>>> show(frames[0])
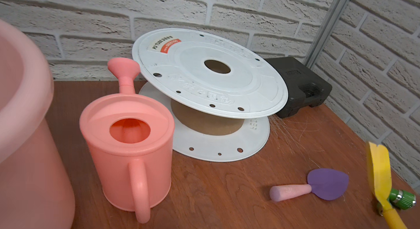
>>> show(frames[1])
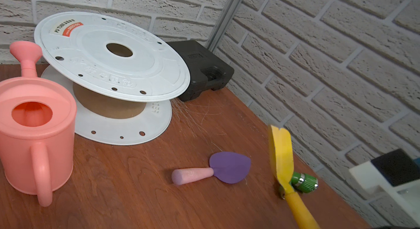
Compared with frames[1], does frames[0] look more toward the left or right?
left
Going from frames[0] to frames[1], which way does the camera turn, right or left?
right
